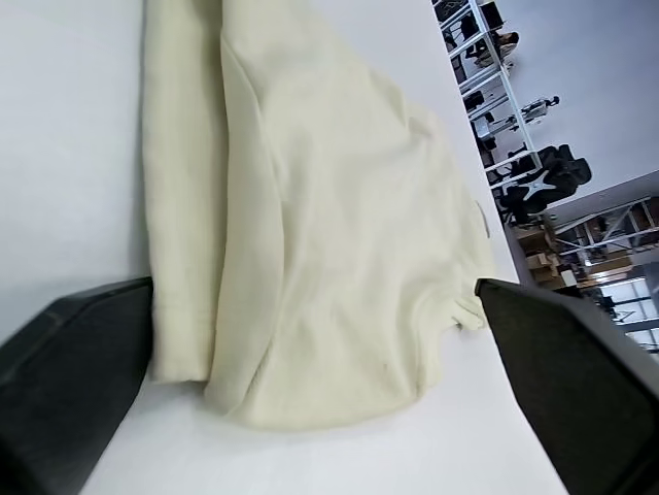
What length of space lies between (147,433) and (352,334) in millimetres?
93

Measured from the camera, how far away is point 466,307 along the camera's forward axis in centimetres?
29.0

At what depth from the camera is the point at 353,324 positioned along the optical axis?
0.158 meters

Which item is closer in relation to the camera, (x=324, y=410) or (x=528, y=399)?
(x=528, y=399)

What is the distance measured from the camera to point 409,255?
23.3 cm

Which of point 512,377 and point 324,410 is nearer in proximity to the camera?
point 512,377

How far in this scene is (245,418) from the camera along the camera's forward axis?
0.345 ft

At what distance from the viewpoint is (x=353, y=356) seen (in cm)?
15.2

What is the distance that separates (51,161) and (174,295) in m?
0.051

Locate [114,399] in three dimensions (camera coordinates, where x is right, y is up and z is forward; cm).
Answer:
(-5.0, -3.2, 7.4)

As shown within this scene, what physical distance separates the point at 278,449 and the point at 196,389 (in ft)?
0.127

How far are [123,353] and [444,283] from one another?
242 mm

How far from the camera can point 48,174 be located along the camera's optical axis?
8.7cm

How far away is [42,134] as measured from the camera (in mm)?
88

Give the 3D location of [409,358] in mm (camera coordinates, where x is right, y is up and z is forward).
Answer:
(48, -56, 186)

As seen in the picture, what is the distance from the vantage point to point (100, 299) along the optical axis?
68 millimetres

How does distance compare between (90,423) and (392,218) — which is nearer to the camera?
(90,423)
